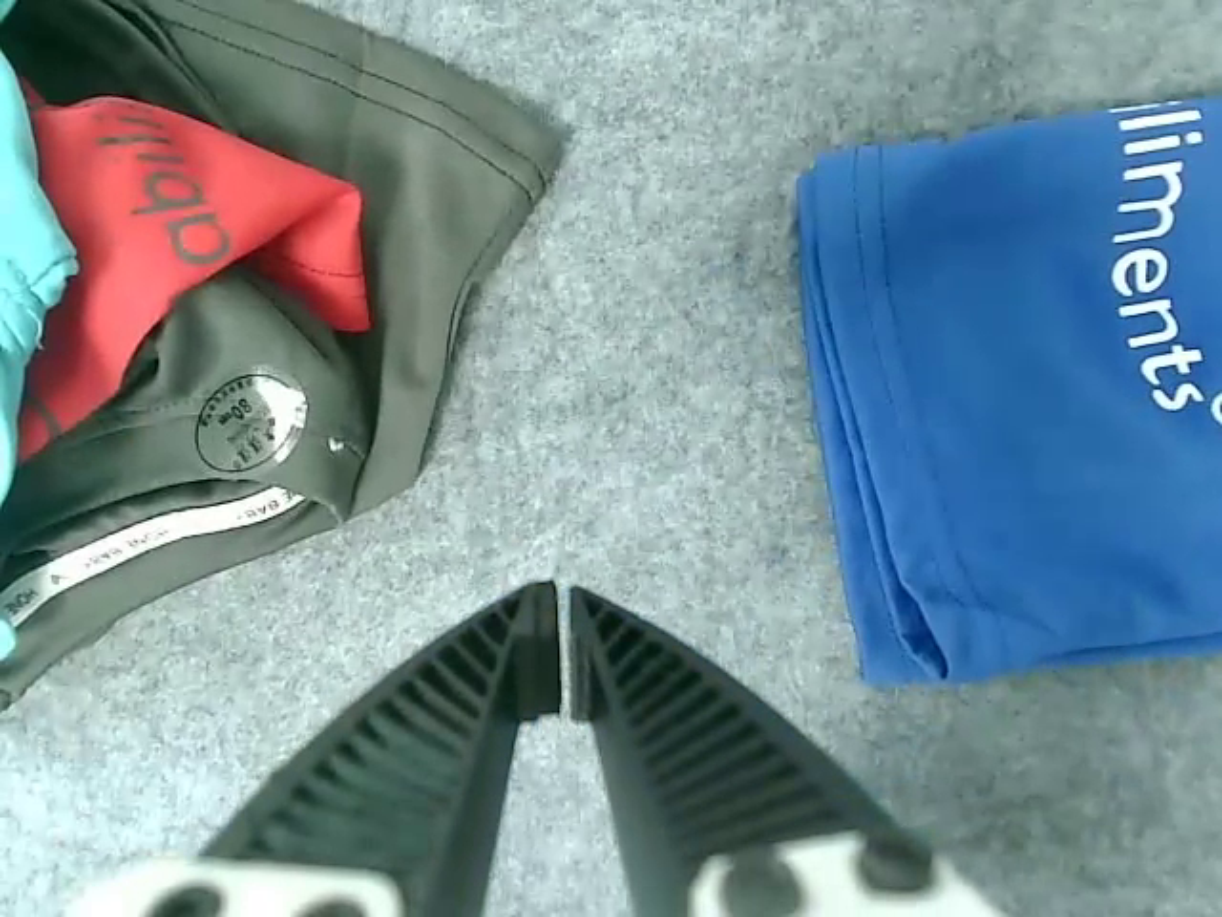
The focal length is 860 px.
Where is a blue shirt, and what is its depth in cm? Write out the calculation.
Position in the image: (1033, 383)
Edge pixels: (1003, 126), (1062, 663)
Size in the image = sqrt((1062 - 1003)^2 + (663 - 126)^2) = 540 px
Real size: about 13.8 cm
Depth = focal length * real size / size in the image = 860 * 13.8 / 540 = 22.0 cm
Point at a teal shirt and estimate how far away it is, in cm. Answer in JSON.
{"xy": [29, 249], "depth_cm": 17.9}
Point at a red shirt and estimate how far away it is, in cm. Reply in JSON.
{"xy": [209, 230], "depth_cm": 19.8}
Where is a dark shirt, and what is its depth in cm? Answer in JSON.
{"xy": [382, 213], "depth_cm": 24.4}
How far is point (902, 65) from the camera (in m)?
0.234
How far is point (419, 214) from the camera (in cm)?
23.6
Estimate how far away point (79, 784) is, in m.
0.275
